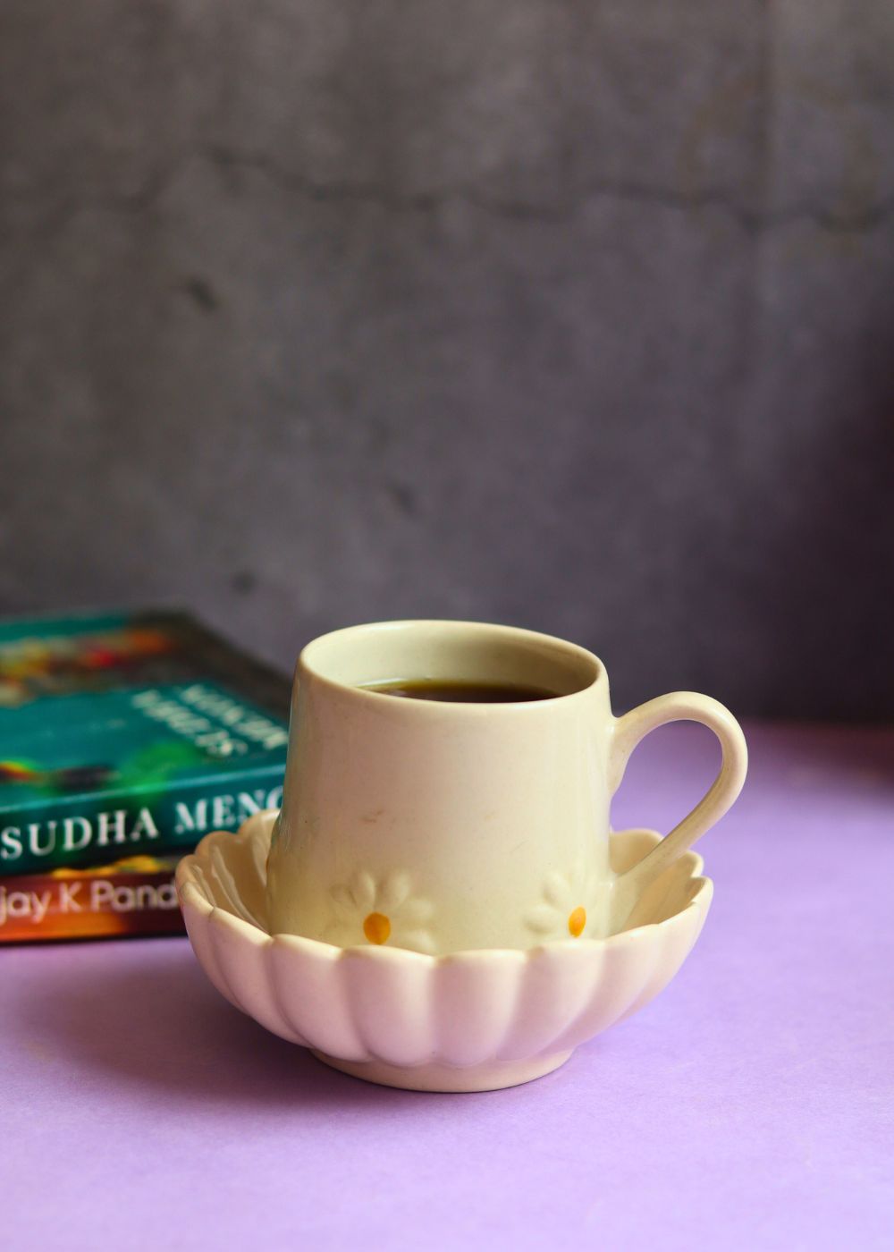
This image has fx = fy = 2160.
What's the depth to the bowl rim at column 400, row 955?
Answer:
51.1 centimetres
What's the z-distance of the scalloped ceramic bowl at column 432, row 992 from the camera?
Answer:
51.4 centimetres
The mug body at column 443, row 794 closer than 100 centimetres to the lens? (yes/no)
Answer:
yes
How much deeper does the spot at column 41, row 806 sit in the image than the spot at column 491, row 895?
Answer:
9.1 centimetres
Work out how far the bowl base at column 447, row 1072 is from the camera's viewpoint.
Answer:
54.6 centimetres
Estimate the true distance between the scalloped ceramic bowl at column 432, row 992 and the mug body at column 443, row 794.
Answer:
4.9 centimetres
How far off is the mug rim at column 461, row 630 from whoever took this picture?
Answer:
59.3 centimetres
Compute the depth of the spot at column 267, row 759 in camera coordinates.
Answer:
66.4 centimetres
